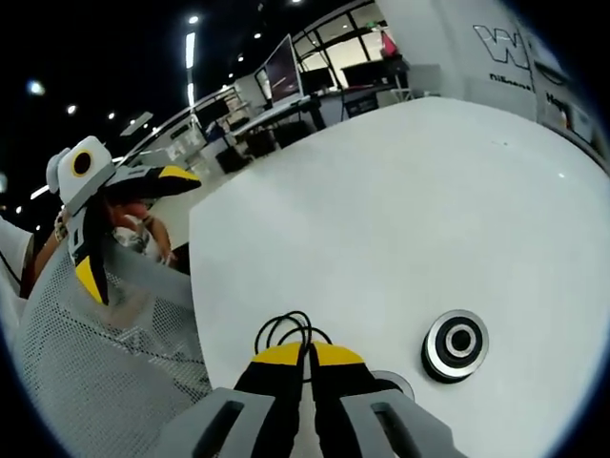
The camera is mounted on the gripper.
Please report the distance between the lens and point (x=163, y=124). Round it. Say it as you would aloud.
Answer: Three hundred fifty-nine centimetres
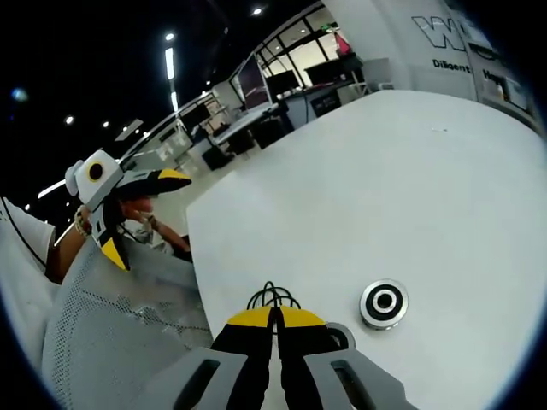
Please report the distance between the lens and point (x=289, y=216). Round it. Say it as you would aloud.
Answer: Twenty-six centimetres
